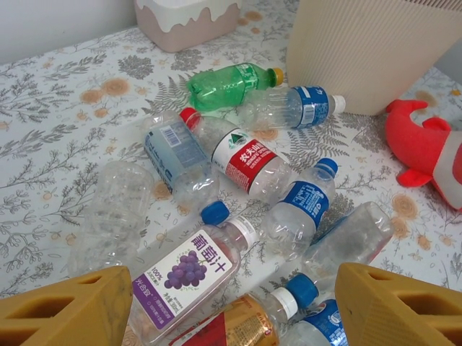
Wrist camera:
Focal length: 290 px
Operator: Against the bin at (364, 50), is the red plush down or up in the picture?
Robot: down
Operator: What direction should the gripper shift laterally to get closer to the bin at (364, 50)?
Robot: right
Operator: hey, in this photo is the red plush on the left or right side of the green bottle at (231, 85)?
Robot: right
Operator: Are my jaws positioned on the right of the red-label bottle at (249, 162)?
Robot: No.
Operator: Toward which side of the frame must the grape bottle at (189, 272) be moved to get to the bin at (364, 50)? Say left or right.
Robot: right
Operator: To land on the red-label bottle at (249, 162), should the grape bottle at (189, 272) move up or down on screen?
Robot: up
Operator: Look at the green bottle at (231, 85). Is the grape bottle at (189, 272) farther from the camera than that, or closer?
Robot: closer
